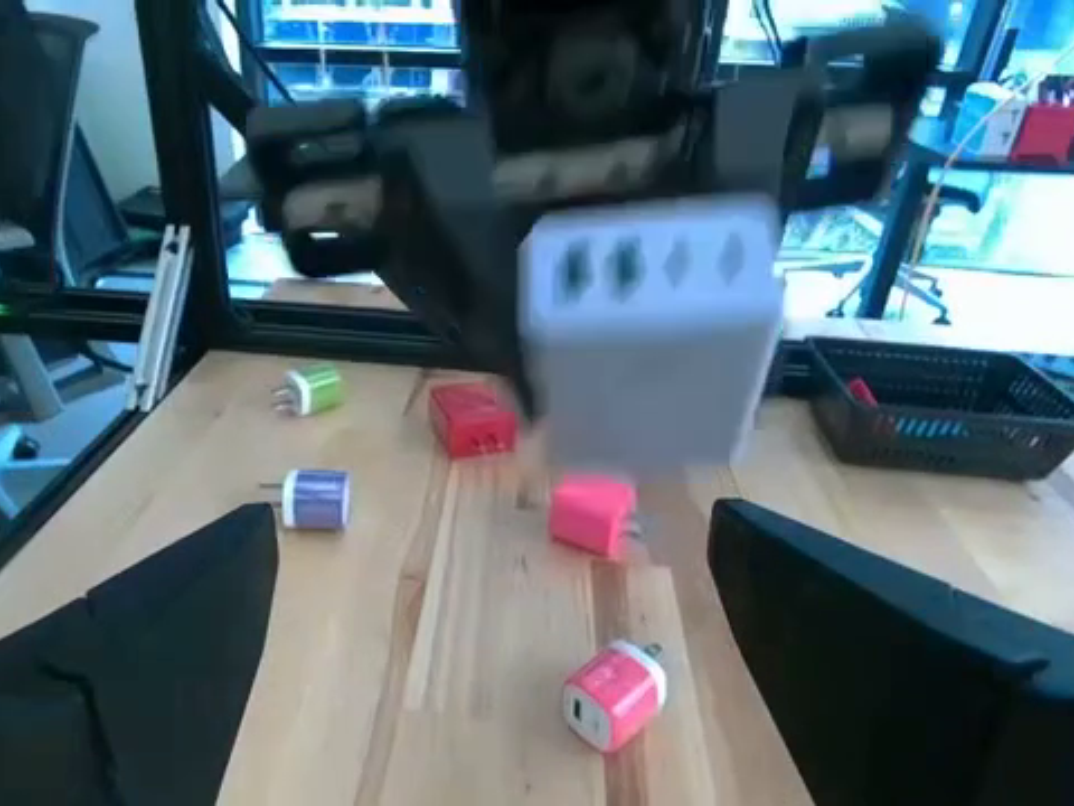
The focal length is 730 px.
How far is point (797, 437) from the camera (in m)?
0.530
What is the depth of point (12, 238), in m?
0.693
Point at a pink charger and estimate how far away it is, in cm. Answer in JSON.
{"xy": [591, 500], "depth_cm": 40.6}
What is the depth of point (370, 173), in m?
0.205
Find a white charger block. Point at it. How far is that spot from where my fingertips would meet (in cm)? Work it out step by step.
Where the fingertips would meet: pixel (511, 525), depth ≈ 10.9 cm
White charger block: pixel (652, 280), depth ≈ 13.5 cm
Ahead = object depth - fingertip depth = 13.5 - 10.9 = 2.6 cm
Right of the fingertips ≈ 2.9 cm
Down from the fingertips ≈ -4.1 cm
Distance = √(ahead² + right² + down²) = √(2.6² + 2.9² + (-4.1)²) = 5.7 cm
